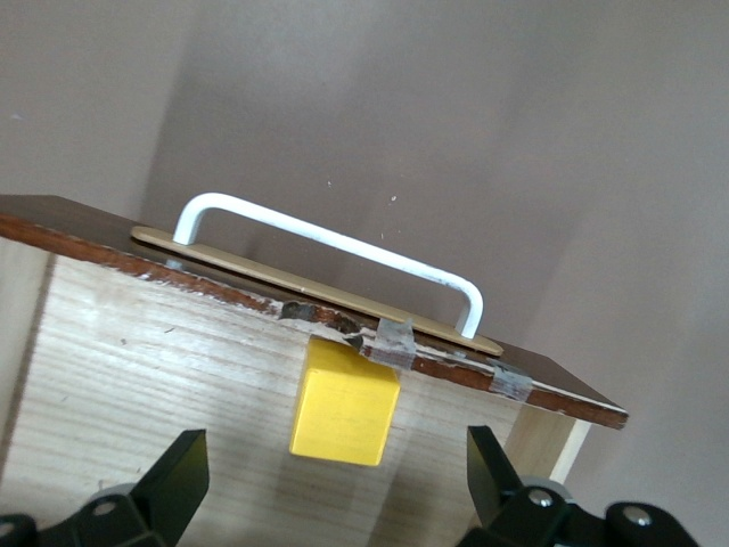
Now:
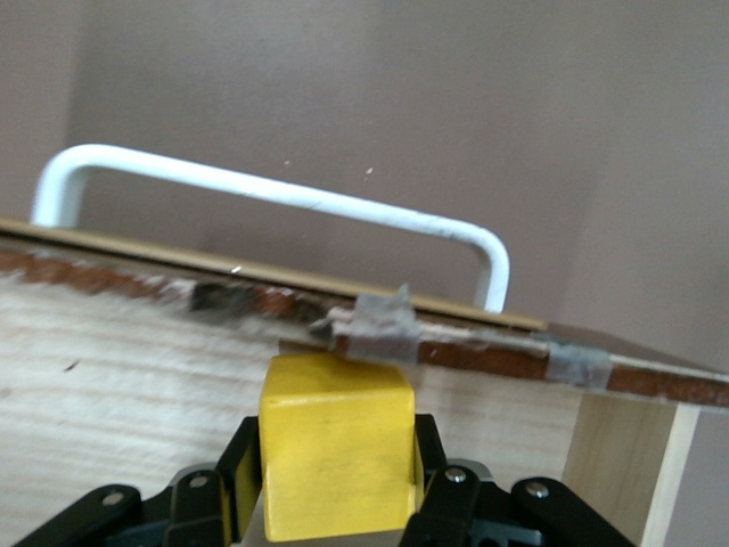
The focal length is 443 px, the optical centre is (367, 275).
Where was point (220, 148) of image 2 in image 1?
[277, 164]
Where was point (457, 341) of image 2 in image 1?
[438, 359]
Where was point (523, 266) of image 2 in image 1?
[504, 290]
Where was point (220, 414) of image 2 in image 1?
[266, 377]
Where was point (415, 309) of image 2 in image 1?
[414, 333]
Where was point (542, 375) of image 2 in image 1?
[487, 388]
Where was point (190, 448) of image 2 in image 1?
[242, 397]
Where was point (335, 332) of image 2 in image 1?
[364, 343]
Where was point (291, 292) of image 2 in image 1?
[338, 311]
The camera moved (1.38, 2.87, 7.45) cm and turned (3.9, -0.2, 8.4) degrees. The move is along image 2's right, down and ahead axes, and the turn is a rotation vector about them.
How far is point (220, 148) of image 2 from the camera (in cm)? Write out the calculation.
Same point in image 1: (277, 164)
Lens distortion: small
Corrected for the turn = (277, 164) rotated by (-3.9, 0.2, -8.4) degrees = (267, 209)
Parallax in y = 209 - 148 = 61 px
Pixels from centre = 209 - 275 = -66 px
Depth = (focal length × move down - pixels from centre × move ahead) / parallax = (443 × 2.87 - (-66) × 7.45) / 61 = (1271.41 - (-491.7)) / 61 = 1763.11 / 61 = 28.9 cm
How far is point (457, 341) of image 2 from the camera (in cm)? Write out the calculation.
Same point in image 1: (438, 359)
Lens distortion: small
Corrected for the turn = (438, 359) rotated by (-3.9, 0.2, -8.4) degrees = (455, 379)
Parallax in y = 379 - 341 = 38 px
Pixels from centre = 379 - 275 = 104 px
Depth = (focal length × move down - pixels from centre × move ahead) / parallax = (443 × 2.87 - 104 × 7.45) / 38 = (1271.41 - 774.8) / 38 = 496.61 / 38 = 13.1 cm
